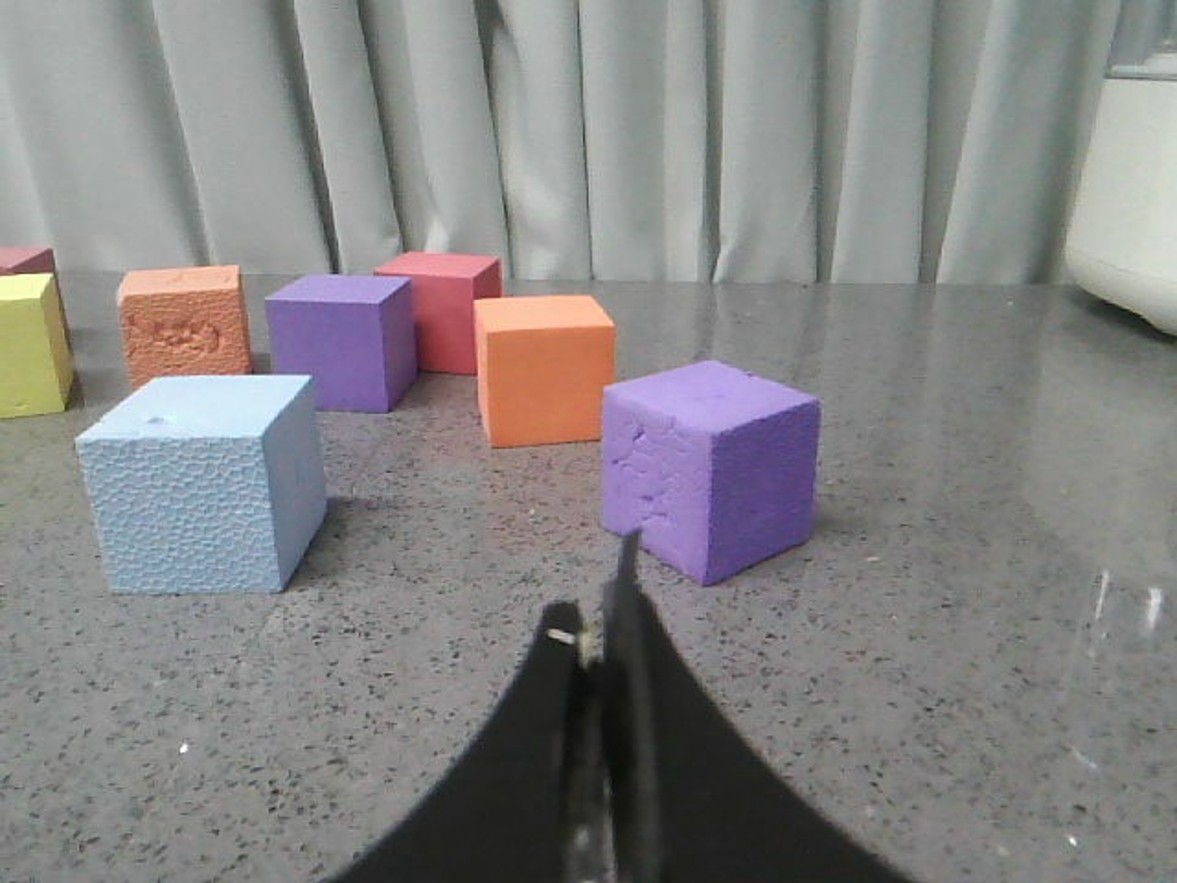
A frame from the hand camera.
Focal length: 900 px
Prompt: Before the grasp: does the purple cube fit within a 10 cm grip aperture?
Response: Yes.

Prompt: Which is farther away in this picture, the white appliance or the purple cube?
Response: The white appliance.

